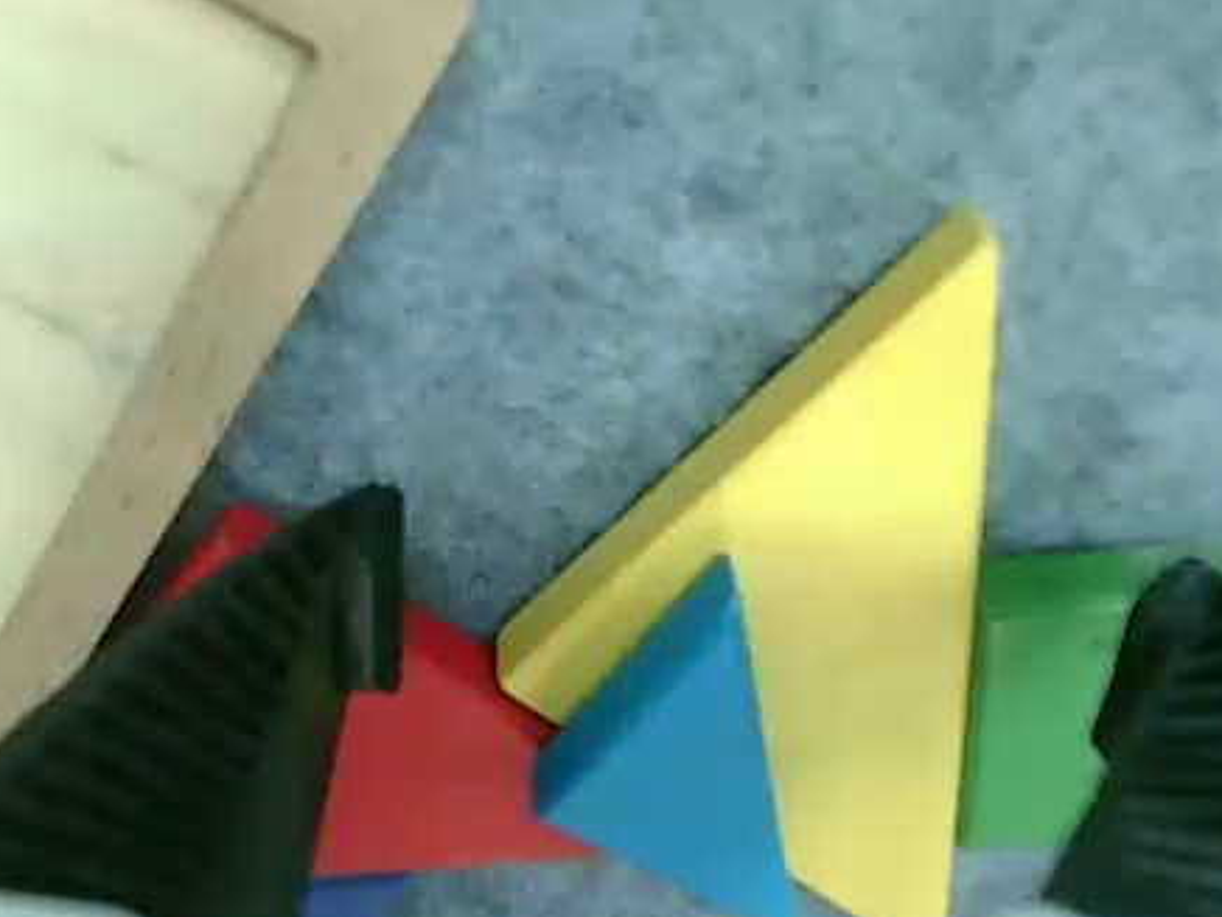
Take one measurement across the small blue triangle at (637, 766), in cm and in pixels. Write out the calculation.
Real size ≈ 2.4 cm
Edge pixels: (537, 786), (763, 743)
Size in the image = √((763 - 537)² + (786 - 743)²) = 230 px
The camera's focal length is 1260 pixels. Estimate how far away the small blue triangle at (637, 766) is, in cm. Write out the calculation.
Distance from the camera = focal length × real size / size in the image = 1260 × 2.4 / 230 = 13.1 cm
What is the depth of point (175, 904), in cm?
7.9
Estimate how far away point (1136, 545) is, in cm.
13.3
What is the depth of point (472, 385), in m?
0.129
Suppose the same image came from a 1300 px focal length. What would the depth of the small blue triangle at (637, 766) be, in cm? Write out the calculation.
Distance from the camera = focal length × real size / size in the image = 1300 × 2.4 / 230 = 13.6 cm
